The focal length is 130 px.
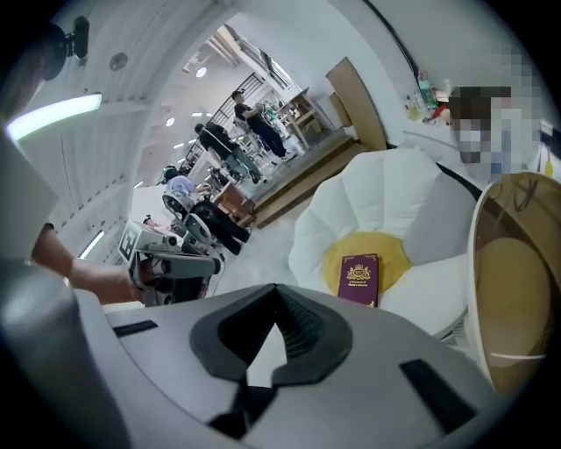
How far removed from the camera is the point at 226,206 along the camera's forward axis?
217.6 cm

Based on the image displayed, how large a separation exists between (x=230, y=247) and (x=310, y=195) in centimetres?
147.2

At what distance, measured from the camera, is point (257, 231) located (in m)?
2.074

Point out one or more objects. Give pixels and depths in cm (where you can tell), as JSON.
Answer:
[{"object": "white flower-shaped sofa", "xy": [387, 196], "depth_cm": 49.8}, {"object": "maroon gold-crested book", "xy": [358, 280], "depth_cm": 46.1}, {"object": "round white-rimmed table", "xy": [516, 288]}]

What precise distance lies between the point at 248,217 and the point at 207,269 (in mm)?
2153

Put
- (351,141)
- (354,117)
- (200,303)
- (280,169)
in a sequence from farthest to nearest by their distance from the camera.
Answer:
(280,169)
(351,141)
(354,117)
(200,303)

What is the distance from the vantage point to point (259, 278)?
1.377 m

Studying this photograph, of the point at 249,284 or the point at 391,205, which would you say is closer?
the point at 391,205

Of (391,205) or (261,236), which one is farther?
(261,236)

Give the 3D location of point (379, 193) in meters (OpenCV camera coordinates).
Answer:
(0.474, -0.128, 0.524)

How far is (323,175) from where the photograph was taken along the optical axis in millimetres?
1559

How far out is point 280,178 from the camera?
2133 mm

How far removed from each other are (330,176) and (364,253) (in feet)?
3.820

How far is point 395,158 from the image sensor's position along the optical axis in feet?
1.384

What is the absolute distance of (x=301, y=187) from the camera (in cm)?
173.3

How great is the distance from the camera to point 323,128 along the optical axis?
2.096 meters

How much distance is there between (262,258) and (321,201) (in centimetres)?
106.4

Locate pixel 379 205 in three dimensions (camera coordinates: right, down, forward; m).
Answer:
(0.487, -0.073, 0.543)
